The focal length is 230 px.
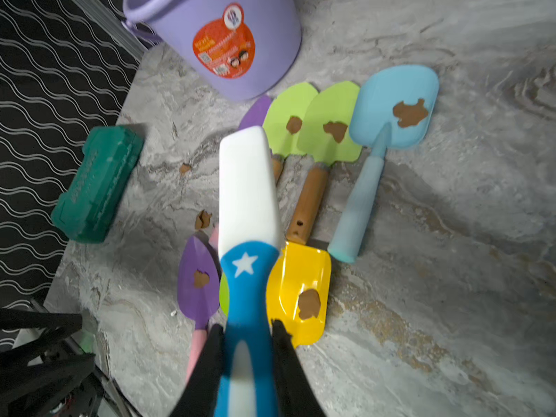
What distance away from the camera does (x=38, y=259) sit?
51.4cm

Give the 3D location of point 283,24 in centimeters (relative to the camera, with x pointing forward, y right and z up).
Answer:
(30.6, 0.5, 22.5)

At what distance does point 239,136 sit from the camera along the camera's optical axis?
15.5cm

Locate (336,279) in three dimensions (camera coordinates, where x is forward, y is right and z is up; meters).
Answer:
(0.241, 0.055, -0.065)

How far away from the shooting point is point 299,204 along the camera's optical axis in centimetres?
25.3

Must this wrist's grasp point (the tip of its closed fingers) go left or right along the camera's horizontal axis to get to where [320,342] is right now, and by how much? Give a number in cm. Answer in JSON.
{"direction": "right", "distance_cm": 4.6}

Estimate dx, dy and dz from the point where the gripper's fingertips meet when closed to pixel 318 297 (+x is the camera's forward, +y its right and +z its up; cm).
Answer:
(13.7, 4.5, -3.0)

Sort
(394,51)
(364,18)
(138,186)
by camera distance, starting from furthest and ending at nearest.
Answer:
(138,186) > (364,18) > (394,51)

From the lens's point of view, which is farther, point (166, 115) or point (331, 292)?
point (166, 115)

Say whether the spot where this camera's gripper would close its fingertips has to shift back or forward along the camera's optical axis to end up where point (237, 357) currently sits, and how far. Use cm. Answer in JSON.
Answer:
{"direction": "back", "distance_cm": 1.8}

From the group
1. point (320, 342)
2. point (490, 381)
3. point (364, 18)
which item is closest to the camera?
point (490, 381)

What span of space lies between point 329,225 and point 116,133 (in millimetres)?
474

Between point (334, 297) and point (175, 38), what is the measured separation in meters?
0.328

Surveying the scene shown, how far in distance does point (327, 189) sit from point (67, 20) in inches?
31.13

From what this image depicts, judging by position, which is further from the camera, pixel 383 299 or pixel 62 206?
pixel 62 206

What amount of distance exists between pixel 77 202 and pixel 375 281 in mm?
559

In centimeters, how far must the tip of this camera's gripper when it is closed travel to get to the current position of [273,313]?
16.3

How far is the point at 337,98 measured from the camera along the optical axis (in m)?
0.295

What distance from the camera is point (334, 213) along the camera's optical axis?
262 millimetres

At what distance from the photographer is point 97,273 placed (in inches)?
16.63

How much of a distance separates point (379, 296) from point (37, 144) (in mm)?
764

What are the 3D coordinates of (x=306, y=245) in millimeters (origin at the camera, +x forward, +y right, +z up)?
(243, 27, -35)

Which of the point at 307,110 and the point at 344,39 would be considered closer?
the point at 307,110

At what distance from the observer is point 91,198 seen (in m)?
0.420

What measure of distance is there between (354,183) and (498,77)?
5.79 inches

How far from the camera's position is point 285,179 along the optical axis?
303 millimetres

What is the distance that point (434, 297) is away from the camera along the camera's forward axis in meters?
0.209
